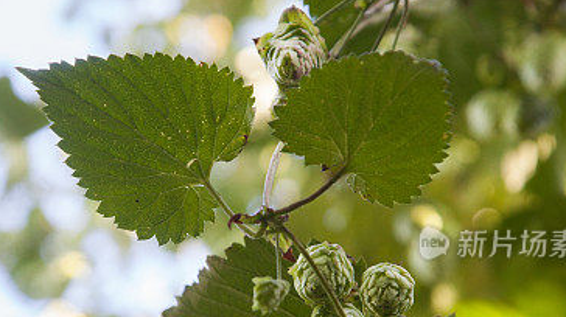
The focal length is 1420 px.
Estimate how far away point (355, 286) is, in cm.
47.7
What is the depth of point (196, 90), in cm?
48.5
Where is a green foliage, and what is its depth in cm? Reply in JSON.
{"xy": [146, 135], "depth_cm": 49.3}
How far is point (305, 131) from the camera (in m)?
0.477
